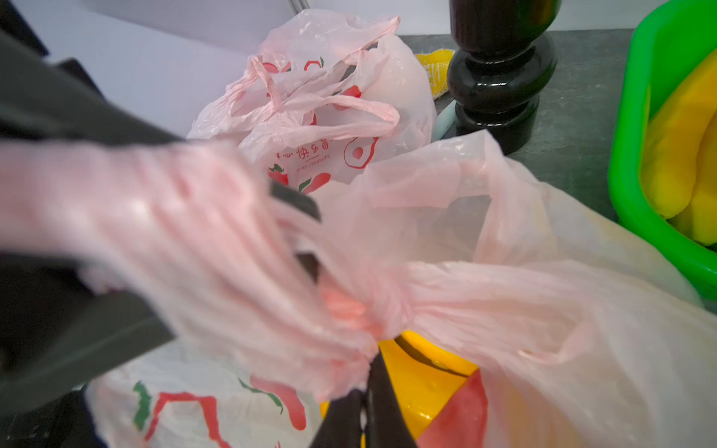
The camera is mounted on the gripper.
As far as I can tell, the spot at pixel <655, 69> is 23 cm from the camera.
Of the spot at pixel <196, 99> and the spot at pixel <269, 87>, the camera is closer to the spot at pixel <269, 87>.
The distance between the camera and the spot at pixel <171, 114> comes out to 51 cm.
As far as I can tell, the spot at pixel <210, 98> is 56 cm from the camera.
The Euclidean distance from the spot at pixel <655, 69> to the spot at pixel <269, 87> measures 39 cm.
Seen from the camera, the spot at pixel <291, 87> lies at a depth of 47 cm.
